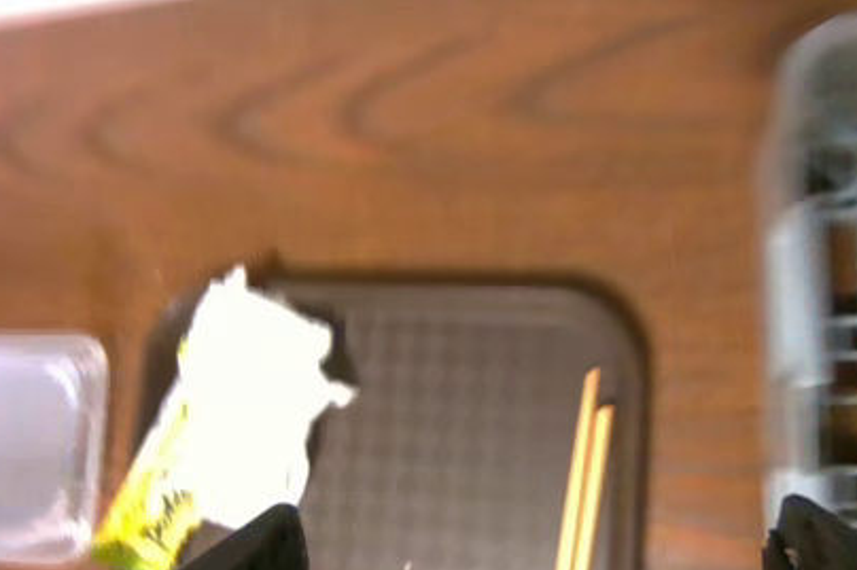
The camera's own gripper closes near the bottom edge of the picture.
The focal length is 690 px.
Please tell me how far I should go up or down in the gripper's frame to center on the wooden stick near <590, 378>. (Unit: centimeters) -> down 10.9
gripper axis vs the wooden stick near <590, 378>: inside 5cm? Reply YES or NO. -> NO
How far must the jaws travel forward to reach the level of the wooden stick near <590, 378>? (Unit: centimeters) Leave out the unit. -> 23.6
